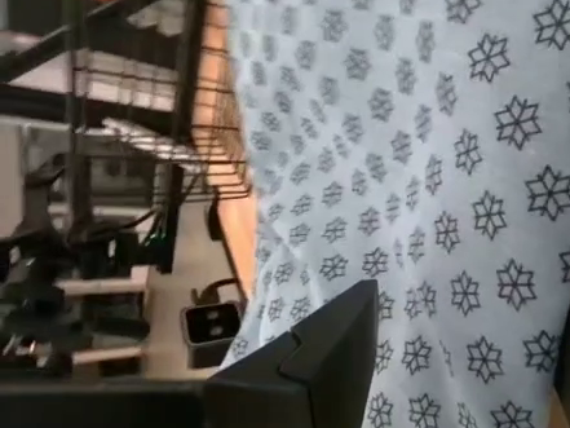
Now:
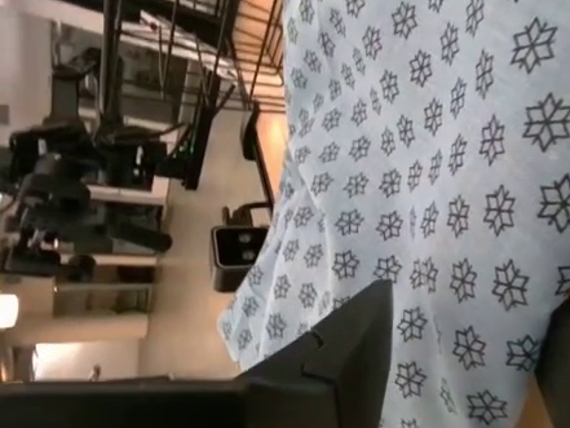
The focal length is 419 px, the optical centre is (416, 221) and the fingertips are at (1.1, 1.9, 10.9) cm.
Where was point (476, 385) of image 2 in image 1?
[498, 398]
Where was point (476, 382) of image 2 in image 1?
[497, 394]
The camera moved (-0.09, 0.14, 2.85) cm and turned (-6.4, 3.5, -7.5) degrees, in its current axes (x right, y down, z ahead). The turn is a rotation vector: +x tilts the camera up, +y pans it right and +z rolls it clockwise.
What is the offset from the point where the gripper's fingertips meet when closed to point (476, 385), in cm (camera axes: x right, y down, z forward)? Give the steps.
In image 1: (498, 398)
Lens distortion: small
With the camera's turn undone = (498, 398) rotated by (6.4, -3.5, 7.5) degrees = (449, 351)
Parallax in y = 351 − 385 = -34 px
Pixels from centre = 351 − 221 = 130 px
Depth = (focal length × move down − pixels from centre × move ahead) / parallax = (419 × 0.14 − 130 × 2.85) / (-34) = (58.66 − 370.5) / (-34) = -311.84 / (-34) = 9.2 cm
Right of the camera = (x − centre x) × depth / focal length = (476 − 416) × 9.2 / 419 = 1.3 cm
Down from the camera = (y − centre y) × depth / focal length = (385 − 221) × 9.2 / 419 = 3.6 cm
Offset = (right, down, depth) − fingertips = (1.3, 3.6, 9.2) − (1.1, 1.9, 10.9) = (0.2, 1.7, -1.7) cm
Between the fingers? maybe
